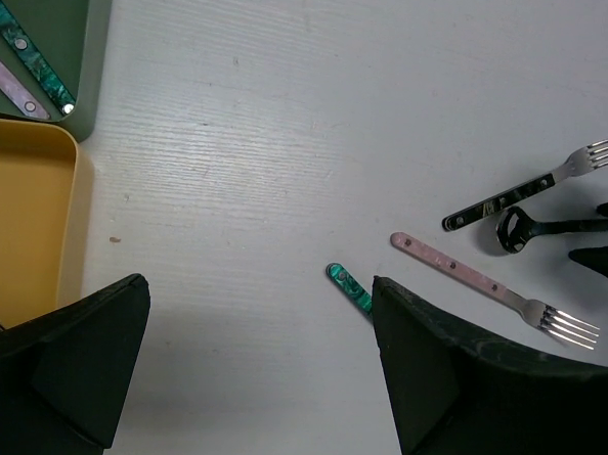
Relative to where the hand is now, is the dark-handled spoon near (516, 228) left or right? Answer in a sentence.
Relative to my fingers, the dark-handled spoon near (516, 228) is on my right.
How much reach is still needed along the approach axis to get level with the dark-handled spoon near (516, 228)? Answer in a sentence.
The forward offset of the dark-handled spoon near (516, 228) from the gripper's fingertips along the approach axis is 145 mm.
